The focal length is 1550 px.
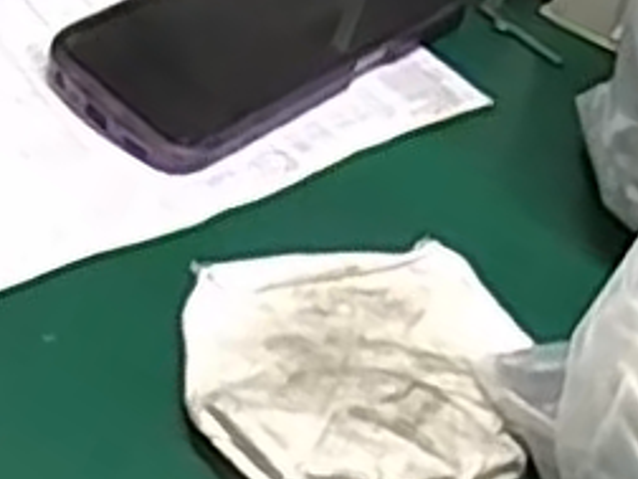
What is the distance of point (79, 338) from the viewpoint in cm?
48.7

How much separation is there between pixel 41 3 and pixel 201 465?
0.795 ft

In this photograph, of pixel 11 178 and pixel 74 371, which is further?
pixel 11 178

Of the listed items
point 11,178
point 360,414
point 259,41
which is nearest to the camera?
point 360,414

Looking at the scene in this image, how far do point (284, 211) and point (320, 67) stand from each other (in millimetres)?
81

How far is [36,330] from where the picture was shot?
1.604ft

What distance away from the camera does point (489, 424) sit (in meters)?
0.454

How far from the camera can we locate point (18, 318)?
1.615 ft

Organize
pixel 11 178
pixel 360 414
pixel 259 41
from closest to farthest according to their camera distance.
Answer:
pixel 360 414, pixel 11 178, pixel 259 41

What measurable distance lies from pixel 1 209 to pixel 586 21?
0.256m

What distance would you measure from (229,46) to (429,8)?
9.0 cm

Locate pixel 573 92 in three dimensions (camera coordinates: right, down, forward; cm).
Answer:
(9.9, -5.7, 60.8)

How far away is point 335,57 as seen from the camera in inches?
23.86

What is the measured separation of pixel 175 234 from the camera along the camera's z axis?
1.733 ft

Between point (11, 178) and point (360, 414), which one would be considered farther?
point (11, 178)

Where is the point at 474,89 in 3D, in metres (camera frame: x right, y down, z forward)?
(0.060, -0.058, 0.604)

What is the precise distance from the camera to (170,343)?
1.582ft

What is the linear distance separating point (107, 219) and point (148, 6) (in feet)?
0.368

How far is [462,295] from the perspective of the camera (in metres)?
0.513

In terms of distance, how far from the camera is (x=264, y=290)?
1.653 feet

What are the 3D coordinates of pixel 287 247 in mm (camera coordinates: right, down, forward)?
(-11, 3, 521)

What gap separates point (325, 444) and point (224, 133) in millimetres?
170

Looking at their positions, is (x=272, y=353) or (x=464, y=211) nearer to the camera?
(x=272, y=353)
